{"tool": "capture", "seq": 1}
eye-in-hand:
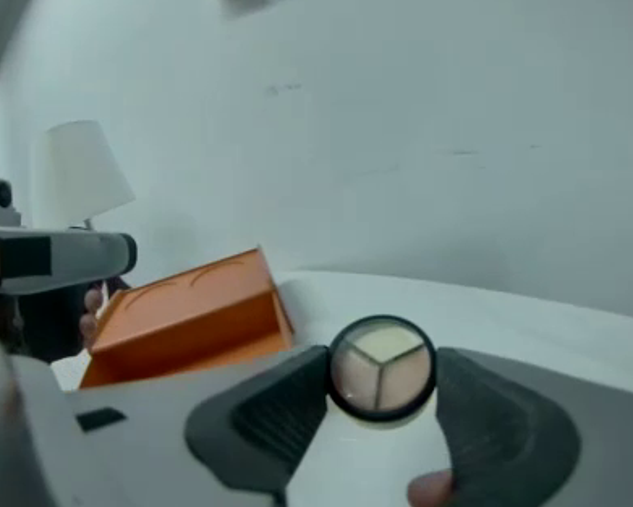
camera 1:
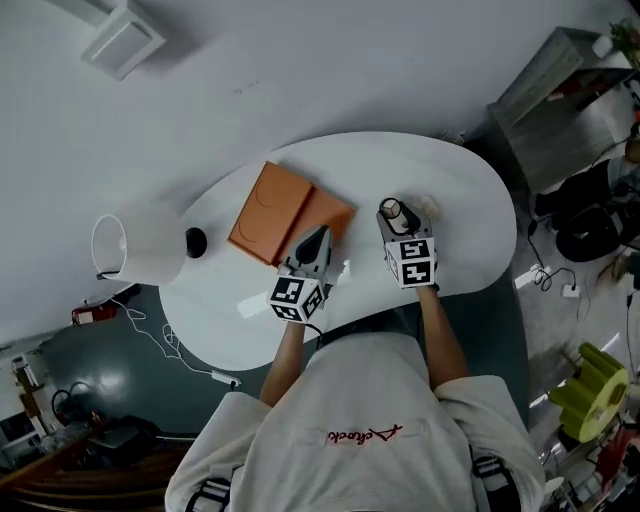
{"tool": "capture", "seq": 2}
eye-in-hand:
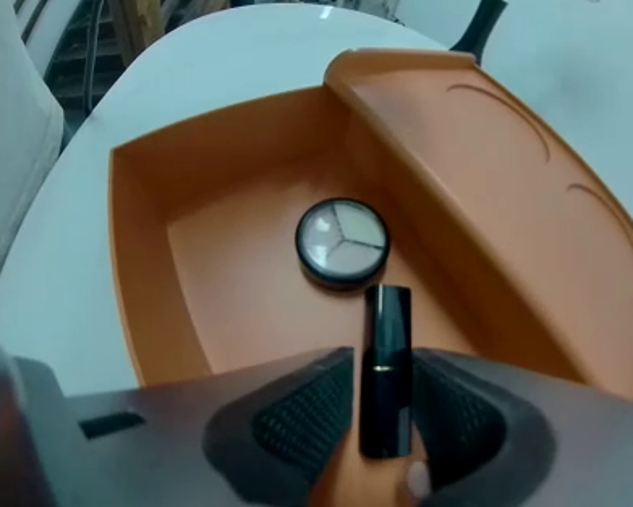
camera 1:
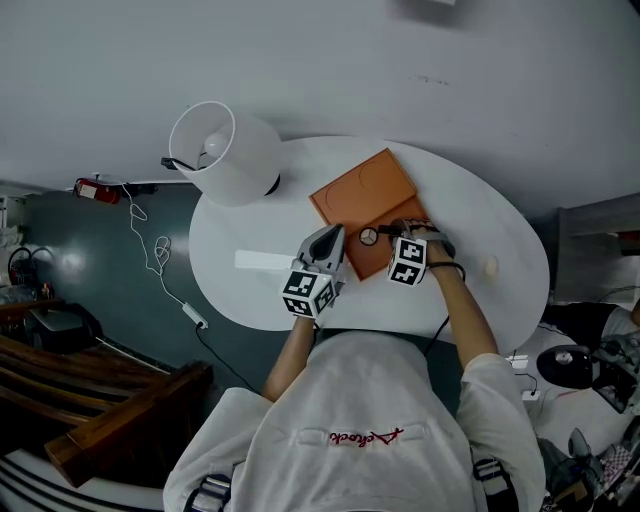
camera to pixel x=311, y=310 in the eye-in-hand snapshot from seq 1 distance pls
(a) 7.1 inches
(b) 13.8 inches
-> b
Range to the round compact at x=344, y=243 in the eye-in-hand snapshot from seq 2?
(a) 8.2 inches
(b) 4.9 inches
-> b
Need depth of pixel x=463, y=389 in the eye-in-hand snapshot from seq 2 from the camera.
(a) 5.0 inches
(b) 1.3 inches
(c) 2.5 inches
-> c
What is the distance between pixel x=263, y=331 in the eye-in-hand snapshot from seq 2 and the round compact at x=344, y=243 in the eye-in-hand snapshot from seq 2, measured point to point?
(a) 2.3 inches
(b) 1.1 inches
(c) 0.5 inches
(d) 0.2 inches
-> a
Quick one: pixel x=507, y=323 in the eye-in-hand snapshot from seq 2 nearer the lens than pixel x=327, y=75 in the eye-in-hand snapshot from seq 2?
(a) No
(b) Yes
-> b
